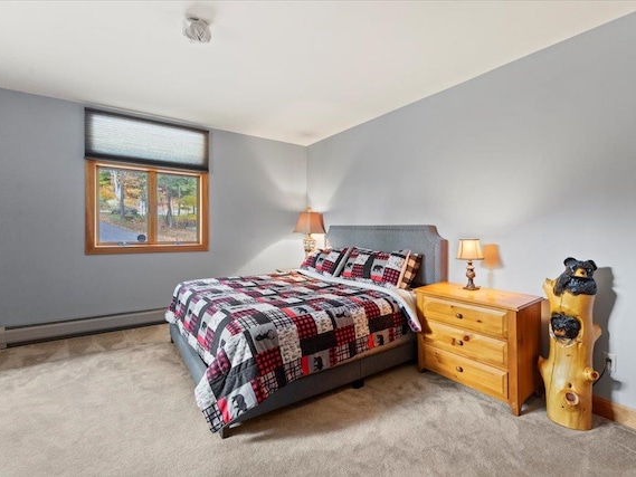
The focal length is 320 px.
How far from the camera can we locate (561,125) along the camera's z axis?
7.25ft

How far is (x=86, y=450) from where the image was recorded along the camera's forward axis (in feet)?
5.86

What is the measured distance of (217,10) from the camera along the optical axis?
2044 mm

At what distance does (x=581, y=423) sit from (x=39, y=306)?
476 cm

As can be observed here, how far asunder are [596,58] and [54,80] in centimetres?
440

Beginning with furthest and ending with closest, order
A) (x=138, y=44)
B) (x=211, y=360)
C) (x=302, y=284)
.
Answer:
1. (x=302, y=284)
2. (x=138, y=44)
3. (x=211, y=360)

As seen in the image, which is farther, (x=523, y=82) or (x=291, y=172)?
(x=291, y=172)

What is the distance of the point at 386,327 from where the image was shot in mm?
2503

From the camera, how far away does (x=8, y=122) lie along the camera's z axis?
3342 millimetres

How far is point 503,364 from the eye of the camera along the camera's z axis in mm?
2071

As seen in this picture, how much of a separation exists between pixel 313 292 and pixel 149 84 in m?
2.47

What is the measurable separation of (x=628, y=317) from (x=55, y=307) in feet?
16.4

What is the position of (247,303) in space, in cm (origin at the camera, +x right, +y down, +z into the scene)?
(-51, 48, 240)

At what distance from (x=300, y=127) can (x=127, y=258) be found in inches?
105

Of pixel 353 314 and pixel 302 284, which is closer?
pixel 353 314

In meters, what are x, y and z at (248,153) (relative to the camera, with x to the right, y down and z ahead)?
(-0.99, -1.22, 4.70)

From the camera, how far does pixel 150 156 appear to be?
13.1 ft

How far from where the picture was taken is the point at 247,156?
15.4 ft

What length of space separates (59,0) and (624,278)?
382 cm

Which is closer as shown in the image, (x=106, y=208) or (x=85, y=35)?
(x=85, y=35)

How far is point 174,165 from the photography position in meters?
4.14

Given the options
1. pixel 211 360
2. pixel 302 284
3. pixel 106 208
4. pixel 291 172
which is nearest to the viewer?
pixel 211 360

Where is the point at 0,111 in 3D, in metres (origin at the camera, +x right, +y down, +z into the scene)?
(-3.10, -1.25, 3.31)
